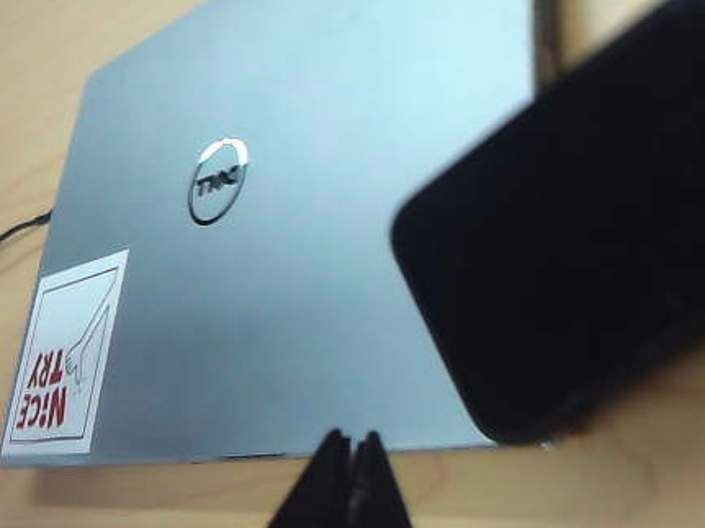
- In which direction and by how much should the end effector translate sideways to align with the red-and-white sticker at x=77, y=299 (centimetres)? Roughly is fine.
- left: 17 cm
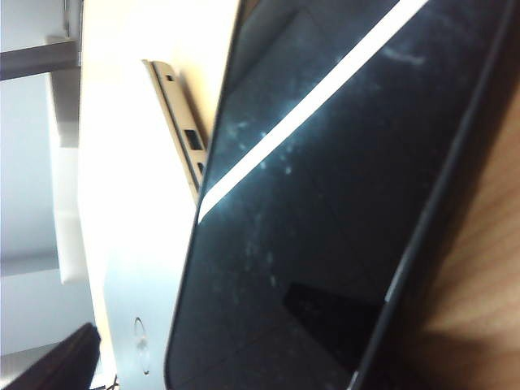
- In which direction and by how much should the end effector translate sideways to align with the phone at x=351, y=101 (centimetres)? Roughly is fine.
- right: 3 cm
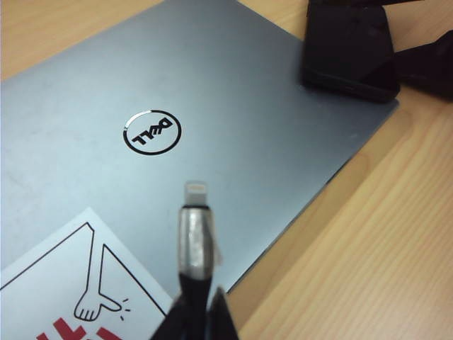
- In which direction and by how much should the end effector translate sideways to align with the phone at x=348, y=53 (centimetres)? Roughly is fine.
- right: 10 cm
